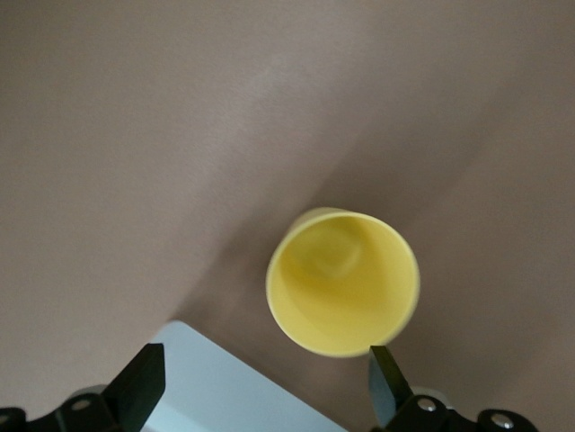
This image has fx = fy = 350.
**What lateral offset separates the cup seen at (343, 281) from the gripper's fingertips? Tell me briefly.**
4.9 centimetres to the right or so.

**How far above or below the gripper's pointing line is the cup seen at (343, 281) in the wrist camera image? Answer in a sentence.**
I'd say 1.0 centimetres up.

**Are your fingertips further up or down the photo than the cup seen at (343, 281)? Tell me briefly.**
The fingertips are further down in the photo.

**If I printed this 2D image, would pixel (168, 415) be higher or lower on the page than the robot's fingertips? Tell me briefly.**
Pixel (168, 415) is lower in the 2D image.

